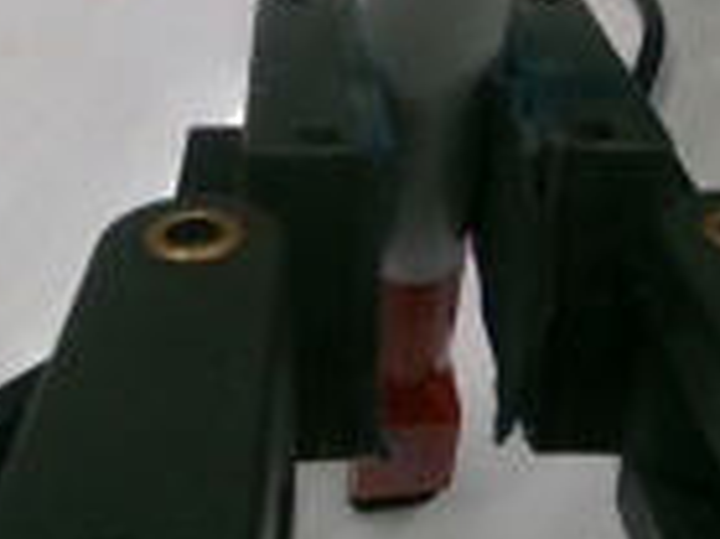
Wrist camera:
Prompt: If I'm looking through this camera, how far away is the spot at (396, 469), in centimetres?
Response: Maybe 12.8 centimetres.

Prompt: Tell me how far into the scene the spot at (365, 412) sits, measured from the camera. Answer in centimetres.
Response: 8.6 centimetres, roughly.

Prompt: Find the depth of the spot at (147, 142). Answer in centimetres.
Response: It's 16.4 centimetres away.

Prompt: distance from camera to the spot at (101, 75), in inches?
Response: Maybe 6.7 inches.

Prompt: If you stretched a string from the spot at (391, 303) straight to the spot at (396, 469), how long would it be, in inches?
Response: It's about 1.0 inches.

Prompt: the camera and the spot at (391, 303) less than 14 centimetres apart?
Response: yep

